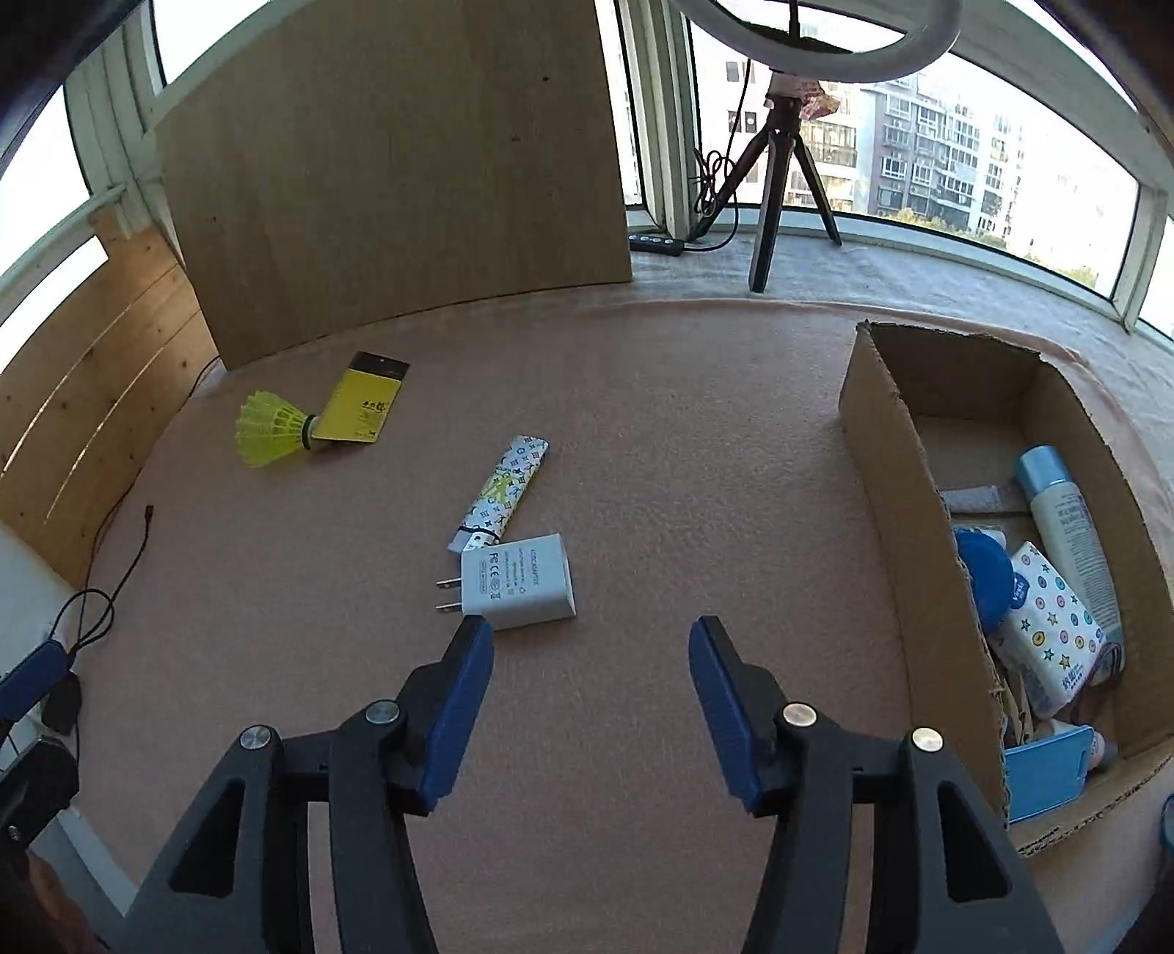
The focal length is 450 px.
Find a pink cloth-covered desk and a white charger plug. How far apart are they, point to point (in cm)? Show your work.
Pink cloth-covered desk: pixel (661, 412), depth ≈ 26.5 cm
White charger plug: pixel (518, 584), depth ≈ 18.7 cm
Gap across the image ≈ 11.6 cm
Depth gap = 26.5 - 18.7 = 7.8 cm
Straight-line distance = √(gap across the image² + depth gap²) = √(11.6² + 7.8²) = 14.0 cm
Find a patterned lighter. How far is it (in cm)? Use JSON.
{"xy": [503, 496], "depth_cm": 23.2}
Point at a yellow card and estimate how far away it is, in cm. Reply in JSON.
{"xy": [364, 401], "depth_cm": 30.6}
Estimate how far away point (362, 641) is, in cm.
20.3
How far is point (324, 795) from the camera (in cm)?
6.2
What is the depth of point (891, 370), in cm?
21.3
